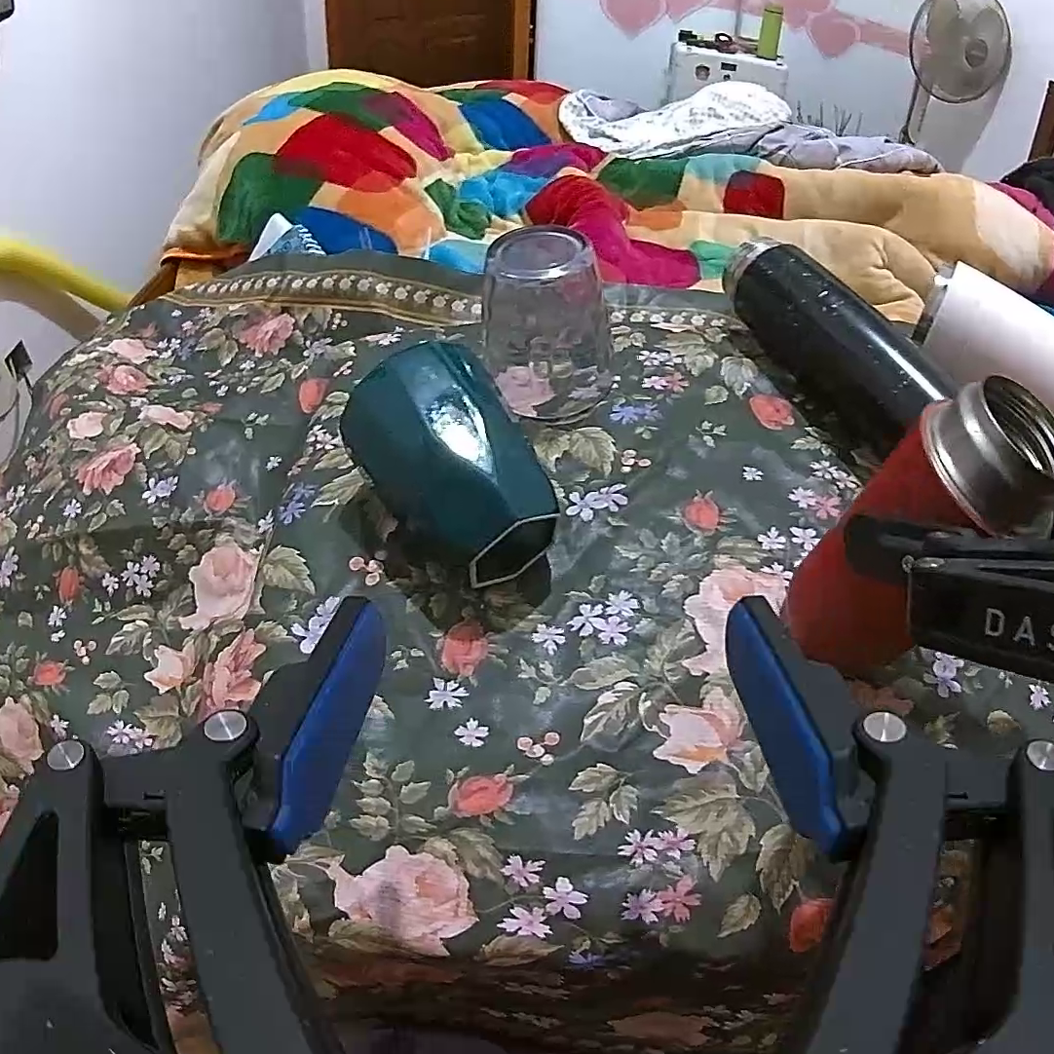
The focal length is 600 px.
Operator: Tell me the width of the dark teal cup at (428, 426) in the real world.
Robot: Looks like 60 millimeters.
